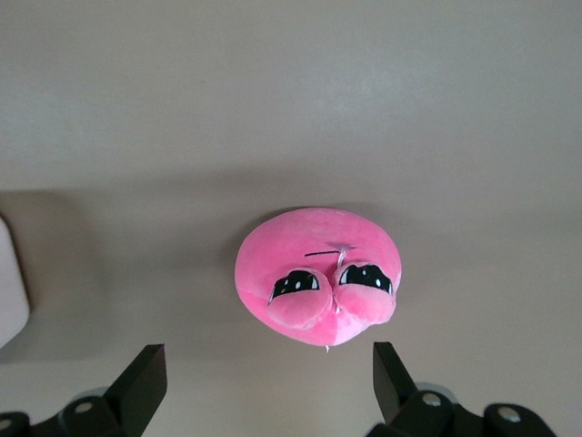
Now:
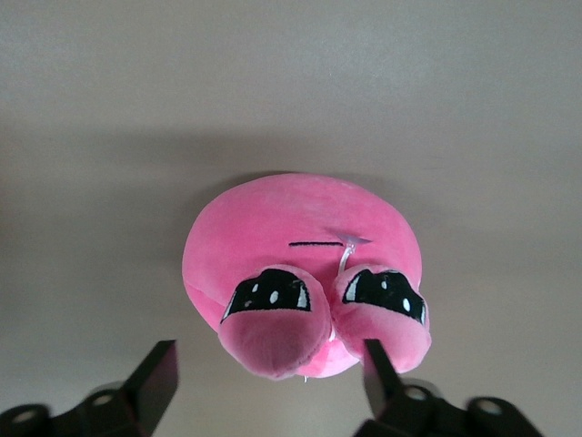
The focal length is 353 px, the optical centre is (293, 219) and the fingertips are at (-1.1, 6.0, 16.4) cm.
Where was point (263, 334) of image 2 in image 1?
[293, 304]
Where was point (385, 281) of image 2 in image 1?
[364, 270]
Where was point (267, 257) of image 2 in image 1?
[291, 264]
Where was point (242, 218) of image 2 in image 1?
[275, 241]
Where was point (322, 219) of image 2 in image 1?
[324, 237]
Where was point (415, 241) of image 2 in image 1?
[393, 246]
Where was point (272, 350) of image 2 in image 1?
[299, 312]
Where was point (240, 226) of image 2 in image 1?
[274, 246]
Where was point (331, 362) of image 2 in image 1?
[340, 329]
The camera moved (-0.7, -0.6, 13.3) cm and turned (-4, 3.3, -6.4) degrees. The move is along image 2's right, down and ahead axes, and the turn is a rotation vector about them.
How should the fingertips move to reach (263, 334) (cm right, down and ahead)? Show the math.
Same point in image 1: (293, 304)
Lens distortion: small
With the camera's turn undone = (293, 304) rotated by (4, -3.3, 6.4) degrees = (265, 277)
Parallax in y = 277 − 334 = -57 px
Pixels from centre = 277 − 219 = 58 px
Depth = (focal length × move down − pixels from centre × move ahead) ÷ parallax = (353 × (-0.6) − 58 × 13.3) ÷ (-57) = (-211.8 − 771.4) ÷ (-57) = -983.2 ÷ (-57) = 17.2 cm
Right of the camera = (x − centre x) × depth ÷ focal length = (263 − 293) × 17.2 ÷ 353 = -1.5 cm
Down from the camera = (y − centre y) × depth ÷ focal length = (334 − 219) × 17.2 ÷ 353 = 5.6 cm
Offset = (right, down, depth) − fingertips = (-1.5, 5.6, 17.2) − (-1.1, 6.0, 16.4) = (-0.4, -0.4, 0.8) cm
If I closed now, would that point be between the fingertips? maybe
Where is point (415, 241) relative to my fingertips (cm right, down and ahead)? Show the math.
Same point in image 1: (393, 246)
Lens distortion: small
With the camera's turn undone = (393, 246) rotated by (4, -3.3, 6.4) degrees = (369, 231)
Parallax in x = 369 − 415 = -46 px
Pixels from centre = 369 − 293 = 76 px
Depth = (focal length × move right − pixels from centre × move ahead) ÷ parallax = (353 × (-0.7) − 76 × 13.3) ÷ (-46) = (-247.1 − 1010.8) ÷ (-46) = -1257.9 ÷ (-46) = 27.3 cm
Right of the camera = (x − centre x) × depth ÷ focal length = (415 − 293) × 27.3 ÷ 353 = 9.4 cm
Down from the camera = (y − centre y) × depth ÷ focal length = (241 − 219) × 27.3 ÷ 353 = 1.7 cm
Offset = (right, down, depth) − fingertips = (9.4, 1.7, 27.3) − (-1.1, 6.0, 16.4) = (10.5, -4.3, 10.9) cm
If I closed now, would that point be between the fingertips? no
